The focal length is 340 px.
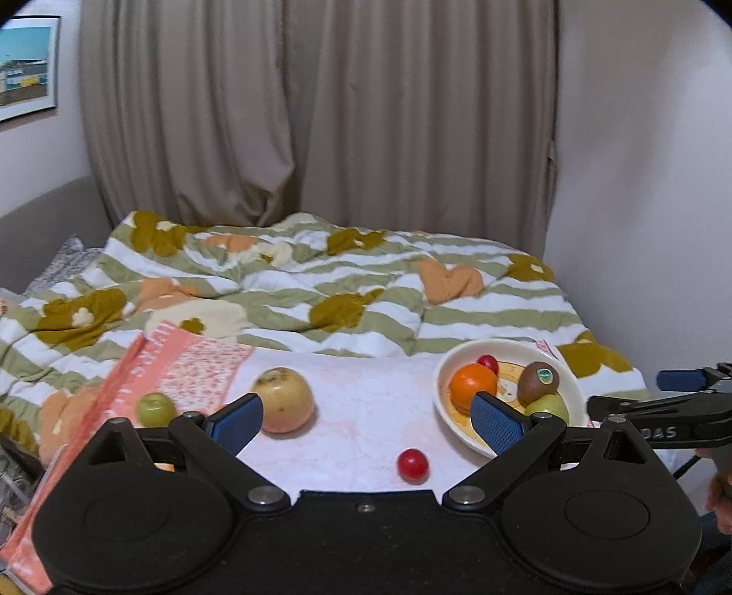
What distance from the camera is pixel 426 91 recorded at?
3.670ft

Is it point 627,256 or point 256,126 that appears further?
point 256,126

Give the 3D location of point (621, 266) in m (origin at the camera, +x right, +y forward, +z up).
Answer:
(0.787, 0.831, 0.165)

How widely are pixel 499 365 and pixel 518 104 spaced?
1.248m

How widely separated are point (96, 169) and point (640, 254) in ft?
7.292

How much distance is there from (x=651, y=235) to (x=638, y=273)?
0.404ft

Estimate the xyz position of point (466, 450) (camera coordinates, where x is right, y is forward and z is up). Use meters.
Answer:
(0.109, 0.344, -0.143)

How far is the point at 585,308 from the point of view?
1.047 m

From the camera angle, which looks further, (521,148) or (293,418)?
(521,148)

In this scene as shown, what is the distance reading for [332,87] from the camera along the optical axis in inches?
44.19

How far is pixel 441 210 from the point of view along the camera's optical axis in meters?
1.458

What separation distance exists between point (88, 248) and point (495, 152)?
183.6cm

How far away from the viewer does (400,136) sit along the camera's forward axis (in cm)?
126.7

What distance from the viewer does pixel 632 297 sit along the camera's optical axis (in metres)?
0.784

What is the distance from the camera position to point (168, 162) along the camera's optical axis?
1.194m

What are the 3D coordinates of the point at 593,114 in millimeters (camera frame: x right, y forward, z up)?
(789, 834, 714)

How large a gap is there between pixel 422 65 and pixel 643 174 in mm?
902

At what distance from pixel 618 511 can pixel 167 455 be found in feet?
0.388

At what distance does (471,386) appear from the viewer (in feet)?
1.205

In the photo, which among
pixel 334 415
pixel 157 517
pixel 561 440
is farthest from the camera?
pixel 334 415

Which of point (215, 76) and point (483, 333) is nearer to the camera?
point (483, 333)

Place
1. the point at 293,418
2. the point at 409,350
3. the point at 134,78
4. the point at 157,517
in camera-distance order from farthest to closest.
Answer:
the point at 134,78, the point at 409,350, the point at 293,418, the point at 157,517

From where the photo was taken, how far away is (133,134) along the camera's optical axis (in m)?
1.128
